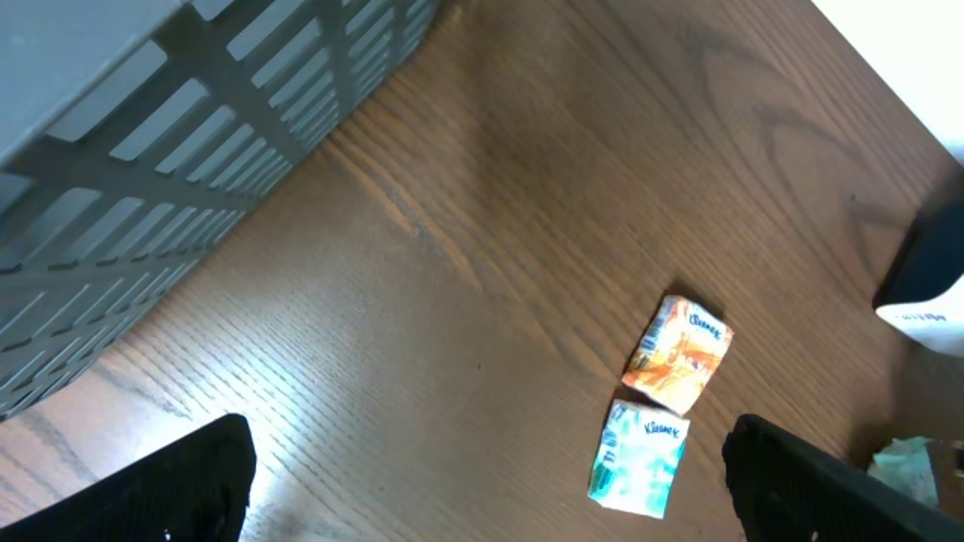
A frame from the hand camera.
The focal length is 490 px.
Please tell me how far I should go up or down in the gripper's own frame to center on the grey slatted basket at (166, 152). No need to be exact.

Roughly 43 mm up.

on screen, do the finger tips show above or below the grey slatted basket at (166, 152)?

The finger tips appear below the grey slatted basket at (166, 152) in the photo.

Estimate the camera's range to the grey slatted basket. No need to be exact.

Close to 134 mm.

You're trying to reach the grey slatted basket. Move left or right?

Left, I think.

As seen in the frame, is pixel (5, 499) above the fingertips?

No.

